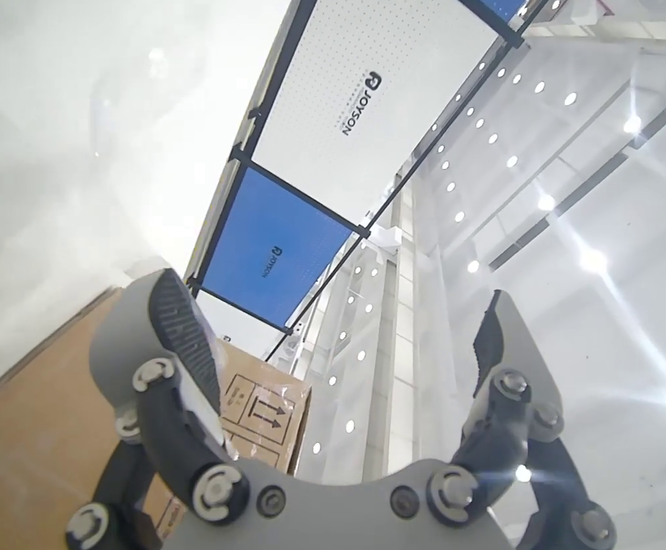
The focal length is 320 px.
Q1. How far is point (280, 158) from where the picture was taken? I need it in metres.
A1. Depth: 2.306 metres.

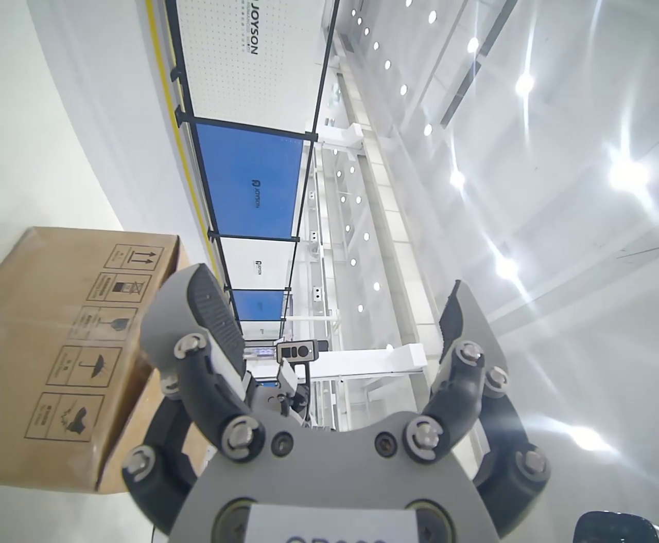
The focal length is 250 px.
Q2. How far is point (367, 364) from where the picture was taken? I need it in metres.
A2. Depth: 7.771 metres.

